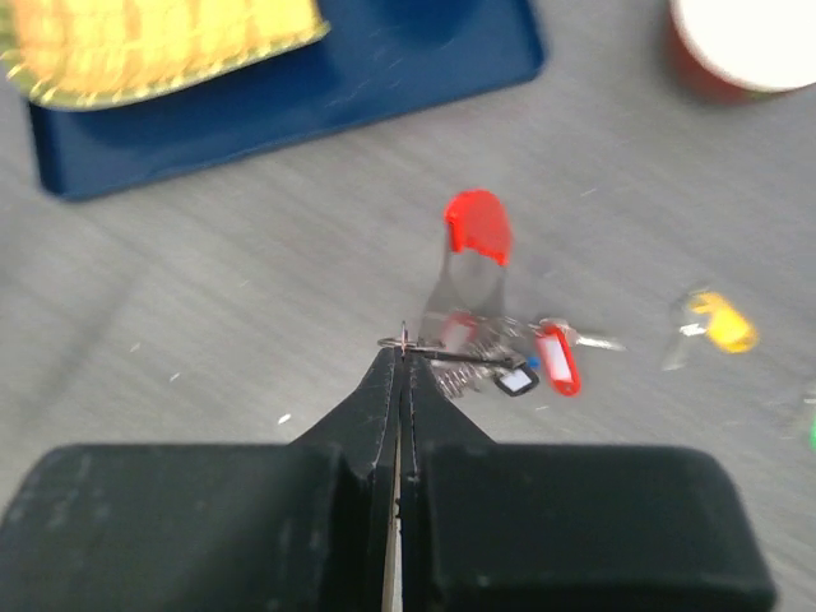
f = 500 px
**When the yellow key @ [732, 332] is spotted before the red tag @ [551, 341] during a straight side-to-side glance across the photo, toward which side, left or right, is the glance moving? Format: JSON**
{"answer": "left"}

**Would the yellow key @ [732, 332] have to move rightward in the image to sit directly above or below the red tag @ [551, 341]? Format: JSON**
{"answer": "no"}

